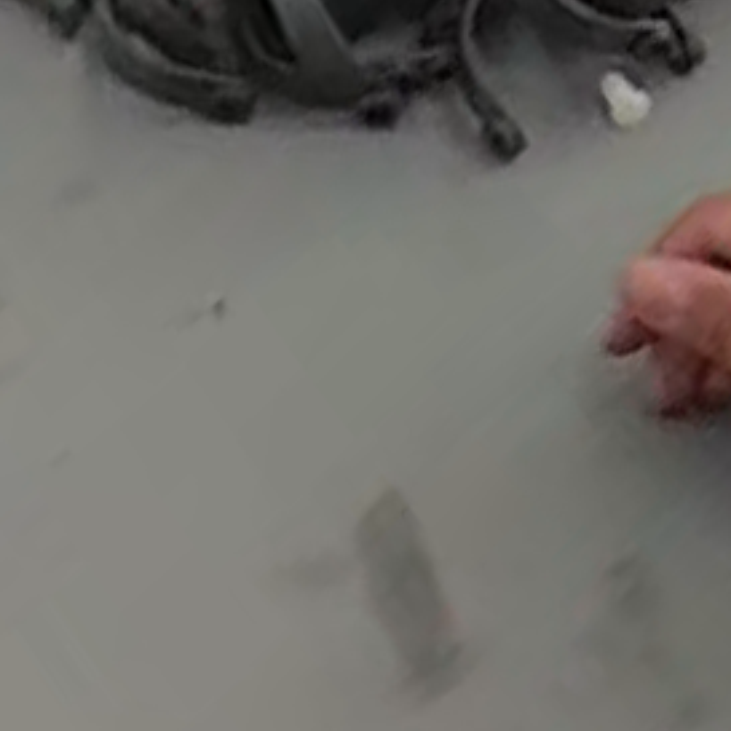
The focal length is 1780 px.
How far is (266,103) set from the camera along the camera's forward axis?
1.709 feet

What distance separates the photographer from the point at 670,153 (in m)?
0.514

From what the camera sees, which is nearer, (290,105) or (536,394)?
(536,394)

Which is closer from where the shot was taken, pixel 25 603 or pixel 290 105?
pixel 25 603

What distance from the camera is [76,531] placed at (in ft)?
1.433

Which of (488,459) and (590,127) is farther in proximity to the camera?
(590,127)

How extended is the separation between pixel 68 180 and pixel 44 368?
0.067 metres

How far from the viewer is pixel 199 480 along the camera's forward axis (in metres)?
0.442

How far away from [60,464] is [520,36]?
0.595ft

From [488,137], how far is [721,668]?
17.3cm

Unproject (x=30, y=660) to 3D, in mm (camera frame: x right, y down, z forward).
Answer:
(-76, 66, 419)

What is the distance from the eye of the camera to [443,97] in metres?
0.515

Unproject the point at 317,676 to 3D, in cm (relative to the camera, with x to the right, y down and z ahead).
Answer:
(-1.1, 7.0, 41.6)

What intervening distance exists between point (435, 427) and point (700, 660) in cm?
8.8

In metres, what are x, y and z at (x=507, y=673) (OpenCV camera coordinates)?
(0.032, 0.069, 0.414)

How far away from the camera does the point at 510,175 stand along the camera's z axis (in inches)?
19.97

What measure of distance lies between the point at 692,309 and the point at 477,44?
5.19 inches

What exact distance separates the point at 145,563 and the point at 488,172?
154 millimetres

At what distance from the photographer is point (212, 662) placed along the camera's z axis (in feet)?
1.374

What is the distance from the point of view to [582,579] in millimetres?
427

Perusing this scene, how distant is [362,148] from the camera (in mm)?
514
